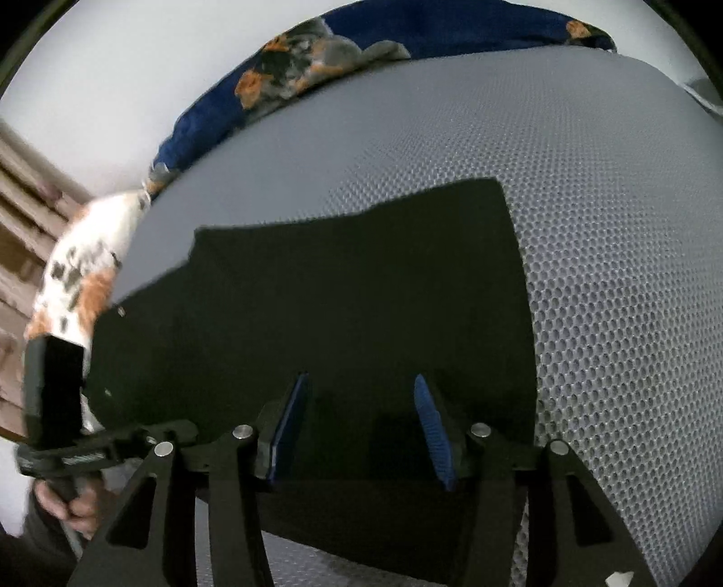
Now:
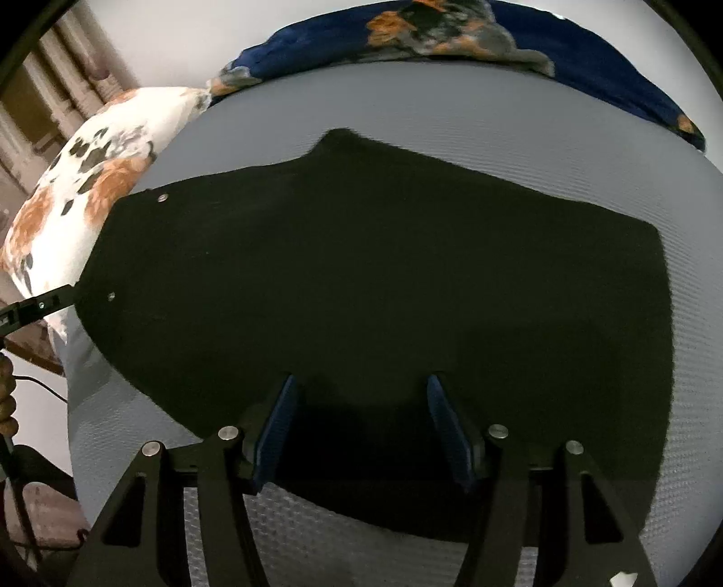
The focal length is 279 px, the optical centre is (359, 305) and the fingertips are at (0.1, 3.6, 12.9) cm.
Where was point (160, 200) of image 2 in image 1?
[120, 314]
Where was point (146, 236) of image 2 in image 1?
[118, 344]
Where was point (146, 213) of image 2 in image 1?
[115, 326]
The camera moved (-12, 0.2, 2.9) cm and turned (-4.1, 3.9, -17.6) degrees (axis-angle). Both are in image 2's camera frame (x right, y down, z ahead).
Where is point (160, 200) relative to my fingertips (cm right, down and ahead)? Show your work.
In image 1: (120, 314)
Lens distortion: too large to triangulate
Estimated depth ≈ 21.8 cm
Right of the camera ≈ -20.5 cm
Down from the camera ≈ -10.8 cm
Offset = (right, down, depth) - fingertips = (-20.5, -10.8, 21.8) - (0.1, 3.6, 12.9) = (-20.6, -14.4, 8.9) cm
Would the fingertips close on that exact spot? no
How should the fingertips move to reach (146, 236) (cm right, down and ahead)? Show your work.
In image 1: (118, 344)
Lens distortion: too large to triangulate
Estimated depth ≈ 20.1 cm
Right of the camera ≈ -20.3 cm
Down from the camera ≈ -6.6 cm
Offset = (right, down, depth) - fingertips = (-20.3, -6.6, 20.1) - (0.1, 3.6, 12.9) = (-20.4, -10.2, 7.2) cm
Would the fingertips close on that exact spot? no
